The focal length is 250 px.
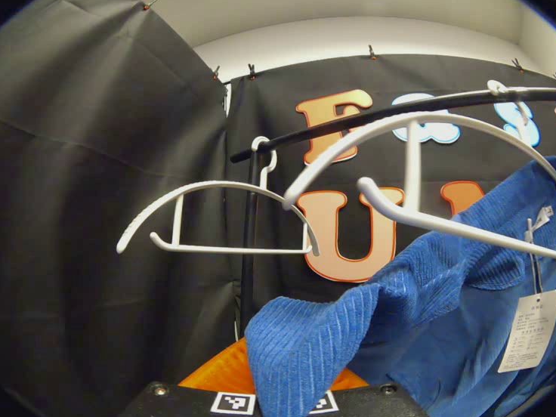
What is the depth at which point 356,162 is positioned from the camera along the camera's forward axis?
0.712 metres

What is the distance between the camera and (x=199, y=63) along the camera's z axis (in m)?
0.780

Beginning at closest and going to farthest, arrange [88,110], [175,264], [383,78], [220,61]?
[88,110] < [175,264] < [383,78] < [220,61]

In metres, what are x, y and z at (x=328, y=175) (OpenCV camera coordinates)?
(0.159, -0.118, 0.744)

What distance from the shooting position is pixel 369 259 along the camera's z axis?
64.2 cm

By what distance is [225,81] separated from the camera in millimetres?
1015

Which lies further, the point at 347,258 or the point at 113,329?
the point at 347,258

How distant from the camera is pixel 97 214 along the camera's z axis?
389 mm

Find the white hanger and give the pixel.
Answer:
(435, 163)

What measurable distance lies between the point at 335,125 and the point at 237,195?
633mm

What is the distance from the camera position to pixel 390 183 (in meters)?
0.655

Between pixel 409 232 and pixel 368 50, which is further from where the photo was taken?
pixel 368 50

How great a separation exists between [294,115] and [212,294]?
76.6cm

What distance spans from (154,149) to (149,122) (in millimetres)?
87

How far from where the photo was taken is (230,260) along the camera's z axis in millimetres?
831

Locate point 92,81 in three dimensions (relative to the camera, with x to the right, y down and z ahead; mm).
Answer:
(-417, -328, 348)

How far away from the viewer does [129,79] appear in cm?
45.9

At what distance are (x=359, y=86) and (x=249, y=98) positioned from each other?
46.3 cm
